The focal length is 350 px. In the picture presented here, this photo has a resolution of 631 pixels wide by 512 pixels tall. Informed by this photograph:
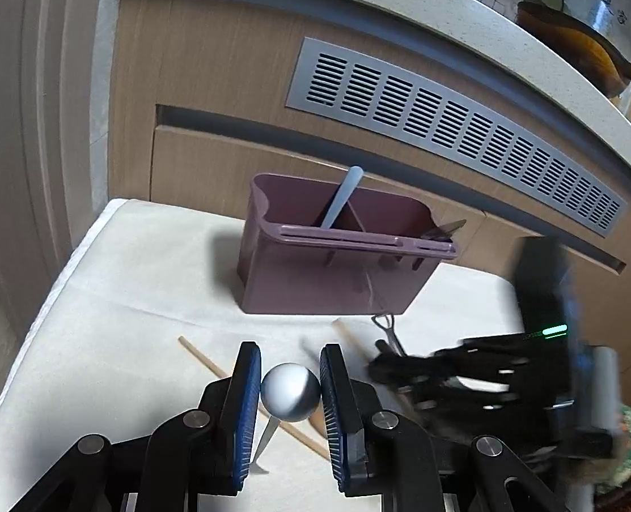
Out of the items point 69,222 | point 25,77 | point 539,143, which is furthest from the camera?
point 539,143

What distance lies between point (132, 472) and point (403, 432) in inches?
2.49

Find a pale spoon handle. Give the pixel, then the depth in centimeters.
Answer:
[344,196], 32.2 centimeters

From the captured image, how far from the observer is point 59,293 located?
0.802 feet

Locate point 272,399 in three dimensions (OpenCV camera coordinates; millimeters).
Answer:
(-13, 45, 103)

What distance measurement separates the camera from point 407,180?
0.413 meters

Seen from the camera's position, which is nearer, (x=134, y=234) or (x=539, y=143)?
(x=134, y=234)

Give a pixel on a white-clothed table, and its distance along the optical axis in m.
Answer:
[128, 284], 0.280 m

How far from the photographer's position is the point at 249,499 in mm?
184

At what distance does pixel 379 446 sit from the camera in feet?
0.246

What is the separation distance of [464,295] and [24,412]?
1.600 feet

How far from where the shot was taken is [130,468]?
5.9 cm

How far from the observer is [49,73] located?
18.7 cm

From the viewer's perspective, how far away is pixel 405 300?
0.352 m

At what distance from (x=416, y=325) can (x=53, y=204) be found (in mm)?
395

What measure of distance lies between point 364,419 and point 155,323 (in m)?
0.231

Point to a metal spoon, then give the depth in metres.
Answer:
(290,392), 0.103 metres

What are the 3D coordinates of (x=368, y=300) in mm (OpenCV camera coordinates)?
(52, 43, 334)

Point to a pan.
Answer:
(576, 46)

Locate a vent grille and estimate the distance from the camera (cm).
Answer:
(457, 126), 35.9 cm

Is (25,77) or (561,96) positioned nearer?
(25,77)

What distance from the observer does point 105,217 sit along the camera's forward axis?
13.33 inches

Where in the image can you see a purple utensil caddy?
(333, 267)
